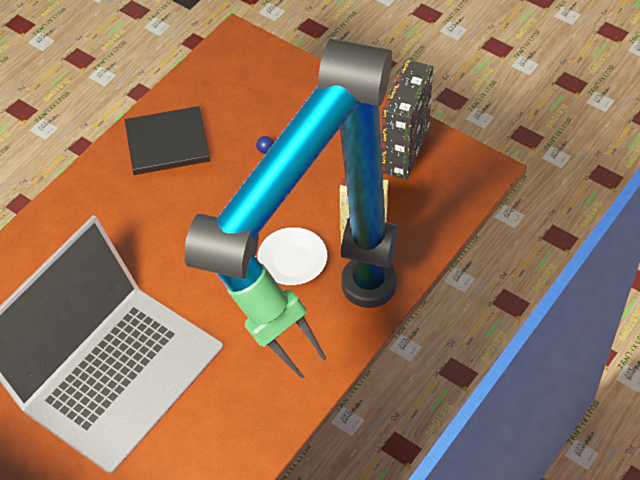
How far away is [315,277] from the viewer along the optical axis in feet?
8.33

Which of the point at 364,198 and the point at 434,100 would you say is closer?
the point at 364,198

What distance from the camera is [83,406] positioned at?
236.7 centimetres

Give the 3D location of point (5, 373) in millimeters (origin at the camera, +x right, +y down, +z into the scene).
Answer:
(-594, 252, 2313)

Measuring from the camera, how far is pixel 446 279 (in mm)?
3463

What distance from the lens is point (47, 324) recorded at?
2.36 metres

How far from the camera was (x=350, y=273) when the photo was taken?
2.50 m

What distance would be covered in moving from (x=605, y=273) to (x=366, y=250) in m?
0.47

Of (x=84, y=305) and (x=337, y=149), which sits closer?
(x=84, y=305)

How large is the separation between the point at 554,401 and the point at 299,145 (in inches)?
42.55

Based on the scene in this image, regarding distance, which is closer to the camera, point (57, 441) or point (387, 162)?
point (57, 441)

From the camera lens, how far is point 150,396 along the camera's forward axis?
2.38 meters

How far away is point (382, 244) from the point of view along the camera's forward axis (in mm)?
2347

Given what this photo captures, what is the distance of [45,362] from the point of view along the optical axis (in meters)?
2.38

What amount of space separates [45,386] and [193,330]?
12.14 inches

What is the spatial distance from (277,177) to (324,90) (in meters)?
0.15

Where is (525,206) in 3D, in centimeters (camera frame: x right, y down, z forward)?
(60.4, -9.9, 360.3)
